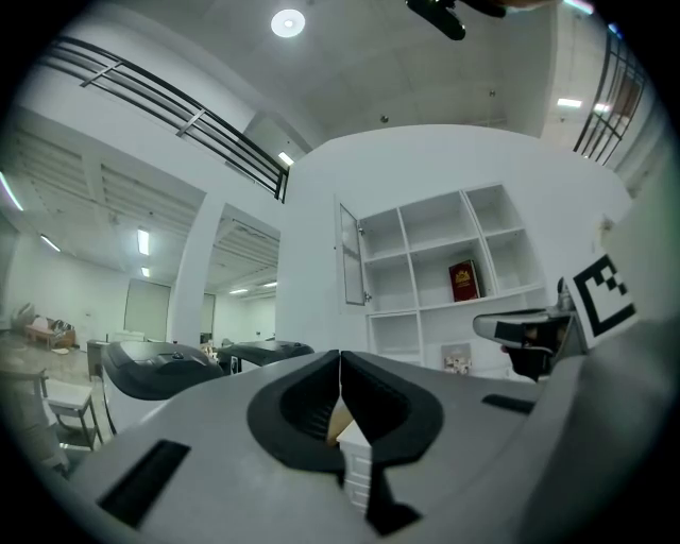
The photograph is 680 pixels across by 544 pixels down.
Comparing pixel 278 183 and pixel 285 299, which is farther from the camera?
pixel 278 183

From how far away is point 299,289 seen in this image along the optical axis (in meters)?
1.581

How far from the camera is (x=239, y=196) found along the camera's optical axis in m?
1.509

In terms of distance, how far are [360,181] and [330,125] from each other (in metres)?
3.989

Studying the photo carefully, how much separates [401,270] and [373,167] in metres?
1.164

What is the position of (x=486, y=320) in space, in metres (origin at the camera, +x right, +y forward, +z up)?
(0.172, 0.145, -0.058)

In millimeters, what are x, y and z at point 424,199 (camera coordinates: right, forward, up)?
(532, 887, 451)

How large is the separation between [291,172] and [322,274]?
1.969 metres

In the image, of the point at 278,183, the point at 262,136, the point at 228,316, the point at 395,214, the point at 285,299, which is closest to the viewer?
the point at 395,214

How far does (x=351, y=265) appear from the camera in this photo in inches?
33.24

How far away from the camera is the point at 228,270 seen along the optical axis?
365.9cm

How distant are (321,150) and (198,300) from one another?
2497 mm

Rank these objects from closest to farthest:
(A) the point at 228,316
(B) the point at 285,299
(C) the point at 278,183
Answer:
(B) the point at 285,299 → (C) the point at 278,183 → (A) the point at 228,316

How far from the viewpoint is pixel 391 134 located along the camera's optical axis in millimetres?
1515

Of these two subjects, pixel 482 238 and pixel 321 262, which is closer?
pixel 482 238

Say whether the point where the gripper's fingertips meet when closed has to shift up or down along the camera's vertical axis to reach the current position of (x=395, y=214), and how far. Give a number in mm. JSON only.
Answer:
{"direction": "up", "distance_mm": 444}

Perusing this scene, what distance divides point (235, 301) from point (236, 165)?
18.262 feet

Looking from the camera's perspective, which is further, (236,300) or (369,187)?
(236,300)

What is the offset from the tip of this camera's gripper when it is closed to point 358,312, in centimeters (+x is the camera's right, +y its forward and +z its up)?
(9.0, 69.3, -16.1)

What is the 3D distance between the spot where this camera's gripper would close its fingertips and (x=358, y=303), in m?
0.730

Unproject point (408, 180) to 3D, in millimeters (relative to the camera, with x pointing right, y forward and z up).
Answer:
(623, 1269, 822)

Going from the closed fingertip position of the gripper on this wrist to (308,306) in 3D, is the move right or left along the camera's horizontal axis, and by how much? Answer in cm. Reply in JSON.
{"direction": "left", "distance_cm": 29.5}

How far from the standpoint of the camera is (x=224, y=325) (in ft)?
17.133

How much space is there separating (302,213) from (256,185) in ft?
2.299

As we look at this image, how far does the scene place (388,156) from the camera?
4.755ft

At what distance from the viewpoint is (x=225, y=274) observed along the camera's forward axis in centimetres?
391.2

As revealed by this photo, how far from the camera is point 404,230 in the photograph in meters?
0.920
